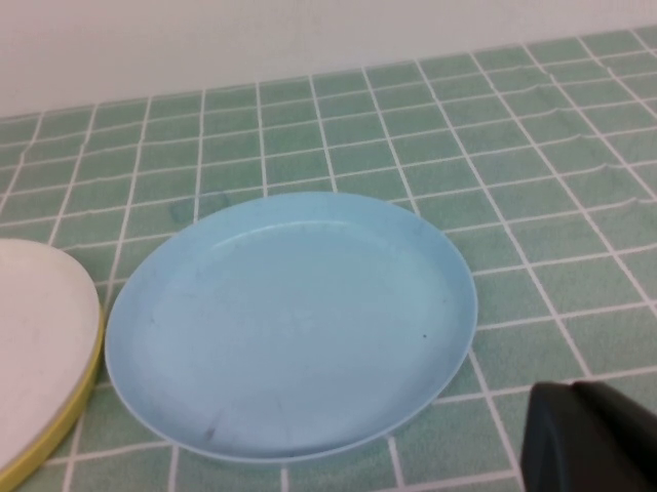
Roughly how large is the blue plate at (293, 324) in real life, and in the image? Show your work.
True size ≈ 19.0 cm
Edge pixels: (106, 359), (476, 295)
Size in the image = √((476 − 106)² + (359 − 295)²) = 375 px
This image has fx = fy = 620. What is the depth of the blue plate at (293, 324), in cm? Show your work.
Distance = focal length × true size / size in the image = 620 × 19.0 / 375 = 31.4 cm
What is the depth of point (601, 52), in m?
0.523
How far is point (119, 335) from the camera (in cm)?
32.5
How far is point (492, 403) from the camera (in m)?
0.290
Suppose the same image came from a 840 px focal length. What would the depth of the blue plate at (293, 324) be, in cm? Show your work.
Distance = focal length × true size / size in the image = 840 × 19.0 / 375 = 42.6 cm
